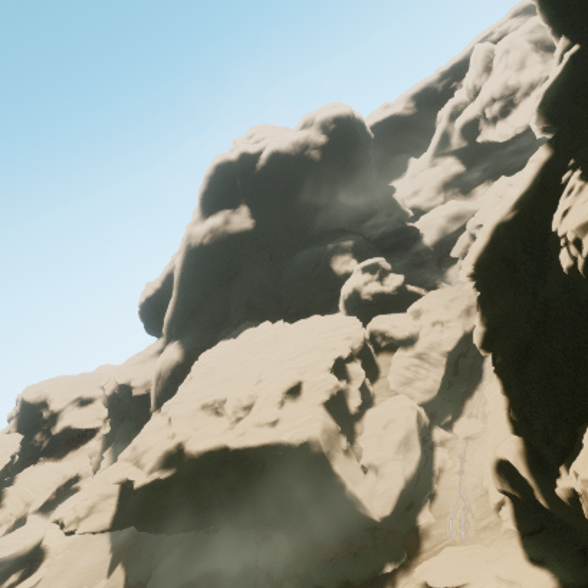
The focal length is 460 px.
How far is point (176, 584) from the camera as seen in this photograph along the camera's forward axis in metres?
48.6

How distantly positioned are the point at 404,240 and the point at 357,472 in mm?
42787

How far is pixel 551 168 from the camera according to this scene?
72.2ft

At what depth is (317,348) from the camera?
48797 mm

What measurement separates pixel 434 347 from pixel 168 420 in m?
28.8

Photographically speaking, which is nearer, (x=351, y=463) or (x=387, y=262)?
(x=351, y=463)

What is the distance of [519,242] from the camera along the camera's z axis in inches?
909

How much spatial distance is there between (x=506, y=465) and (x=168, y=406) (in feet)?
112

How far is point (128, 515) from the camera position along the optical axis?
149 ft

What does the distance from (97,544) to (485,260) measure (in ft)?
231

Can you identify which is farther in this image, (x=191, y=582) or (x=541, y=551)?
(x=191, y=582)

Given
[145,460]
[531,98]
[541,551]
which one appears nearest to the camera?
[541,551]

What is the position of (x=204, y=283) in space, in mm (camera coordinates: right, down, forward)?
(-15061, -1806, 78179)

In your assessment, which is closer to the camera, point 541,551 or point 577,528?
point 577,528

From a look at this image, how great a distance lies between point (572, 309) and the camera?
2155 centimetres

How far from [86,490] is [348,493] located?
98.4 feet

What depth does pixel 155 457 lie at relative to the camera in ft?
147

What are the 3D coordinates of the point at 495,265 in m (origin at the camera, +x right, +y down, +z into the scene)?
(11.00, -1.60, 24.98)

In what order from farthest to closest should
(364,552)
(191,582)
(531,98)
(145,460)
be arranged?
(531,98) > (191,582) > (145,460) > (364,552)

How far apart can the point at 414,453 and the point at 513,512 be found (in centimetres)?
877

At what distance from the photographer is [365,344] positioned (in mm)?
51714

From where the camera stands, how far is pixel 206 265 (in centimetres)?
7682

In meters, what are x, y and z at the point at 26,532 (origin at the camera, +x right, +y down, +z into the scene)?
(-41.17, 36.68, 72.59)
